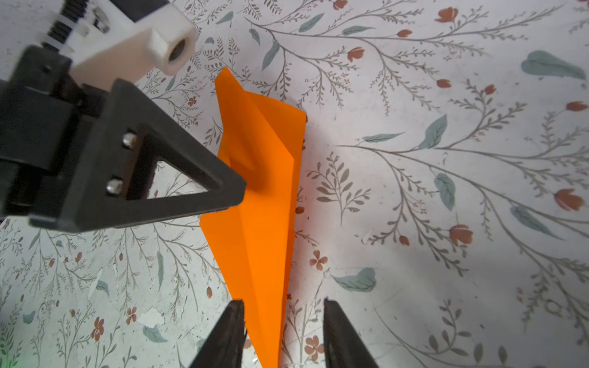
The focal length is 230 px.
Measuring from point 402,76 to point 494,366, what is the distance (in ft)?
0.593

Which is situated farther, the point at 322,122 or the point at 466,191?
the point at 322,122

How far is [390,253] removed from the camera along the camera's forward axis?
0.503 feet

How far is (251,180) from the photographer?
167 mm

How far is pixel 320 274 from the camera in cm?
16.5

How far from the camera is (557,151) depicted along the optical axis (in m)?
0.140

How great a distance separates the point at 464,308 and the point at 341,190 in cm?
9.5

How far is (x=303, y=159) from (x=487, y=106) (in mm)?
131

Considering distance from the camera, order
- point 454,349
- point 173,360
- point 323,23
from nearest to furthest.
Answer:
point 454,349 < point 173,360 < point 323,23

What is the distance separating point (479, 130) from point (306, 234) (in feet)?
0.438

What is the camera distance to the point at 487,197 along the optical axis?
0.475 feet

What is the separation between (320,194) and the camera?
185 millimetres

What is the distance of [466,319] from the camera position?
130 millimetres

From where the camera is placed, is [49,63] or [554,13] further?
[554,13]

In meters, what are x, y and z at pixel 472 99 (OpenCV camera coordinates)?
(0.123, -0.055, 0.167)

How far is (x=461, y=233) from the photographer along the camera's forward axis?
5.65 inches

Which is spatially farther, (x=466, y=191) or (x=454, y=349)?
(x=466, y=191)

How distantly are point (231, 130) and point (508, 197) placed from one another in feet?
0.597

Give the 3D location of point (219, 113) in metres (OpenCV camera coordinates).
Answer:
(-0.087, -0.076, 0.264)

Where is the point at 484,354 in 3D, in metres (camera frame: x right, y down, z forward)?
(0.096, 0.081, 0.123)

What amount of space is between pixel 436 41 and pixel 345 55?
7.3 centimetres

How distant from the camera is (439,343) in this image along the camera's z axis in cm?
13.1

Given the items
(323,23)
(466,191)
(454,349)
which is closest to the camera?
(454,349)
